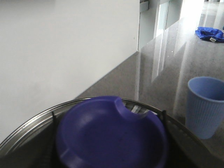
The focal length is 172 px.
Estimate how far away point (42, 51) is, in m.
0.347
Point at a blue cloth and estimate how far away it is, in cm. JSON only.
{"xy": [209, 34], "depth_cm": 89.5}
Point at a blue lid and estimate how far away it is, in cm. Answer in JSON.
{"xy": [112, 136], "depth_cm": 10.3}
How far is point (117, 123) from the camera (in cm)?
10.7
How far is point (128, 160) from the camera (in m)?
0.093
